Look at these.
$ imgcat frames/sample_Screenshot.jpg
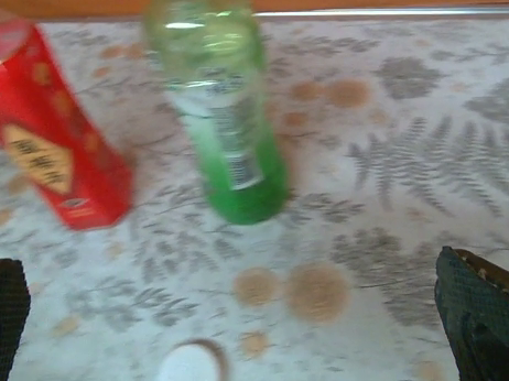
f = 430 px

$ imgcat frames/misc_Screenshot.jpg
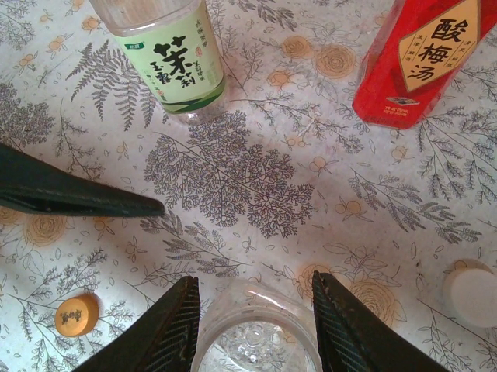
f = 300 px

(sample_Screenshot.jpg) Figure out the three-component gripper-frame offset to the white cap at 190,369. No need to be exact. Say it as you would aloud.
left by one inch, down by seven inches, forward by four inches

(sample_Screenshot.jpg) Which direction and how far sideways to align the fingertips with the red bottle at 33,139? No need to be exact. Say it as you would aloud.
left by five inches

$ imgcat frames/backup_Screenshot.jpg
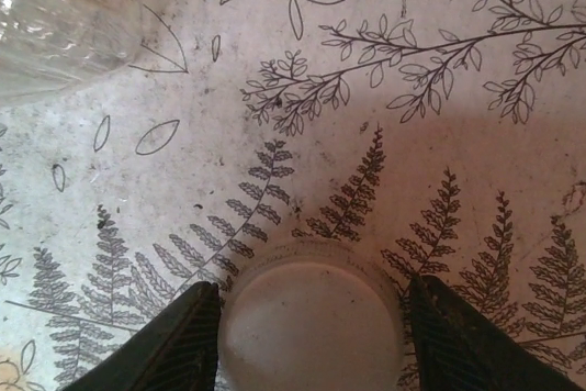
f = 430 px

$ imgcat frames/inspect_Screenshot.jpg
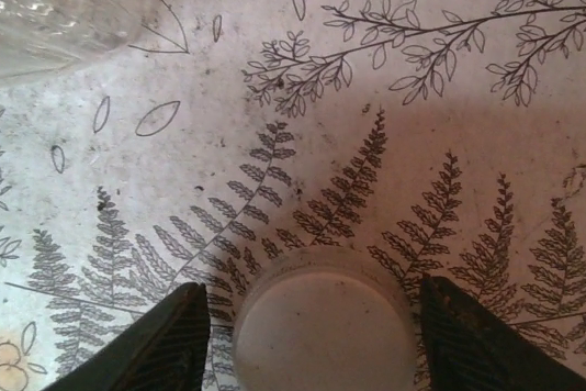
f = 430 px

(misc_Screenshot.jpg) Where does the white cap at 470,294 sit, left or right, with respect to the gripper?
right

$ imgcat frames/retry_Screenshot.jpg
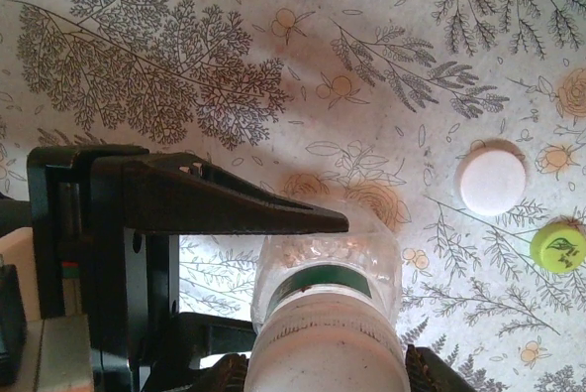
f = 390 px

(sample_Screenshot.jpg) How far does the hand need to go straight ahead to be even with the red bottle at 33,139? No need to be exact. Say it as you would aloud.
seven inches

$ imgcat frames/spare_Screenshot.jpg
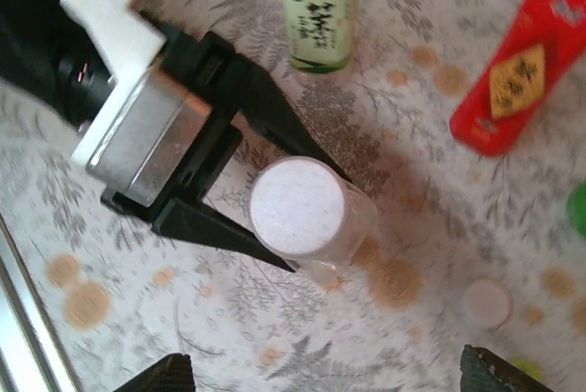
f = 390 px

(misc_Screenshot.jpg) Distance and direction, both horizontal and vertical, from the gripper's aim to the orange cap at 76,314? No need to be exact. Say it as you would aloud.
left by five inches, down by five inches

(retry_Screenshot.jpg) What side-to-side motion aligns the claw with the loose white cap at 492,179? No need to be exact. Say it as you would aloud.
right by four inches

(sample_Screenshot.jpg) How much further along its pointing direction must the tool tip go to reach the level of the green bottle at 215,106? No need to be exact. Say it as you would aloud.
six inches

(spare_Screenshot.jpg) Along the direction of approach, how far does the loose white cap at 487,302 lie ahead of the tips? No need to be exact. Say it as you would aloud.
seven inches

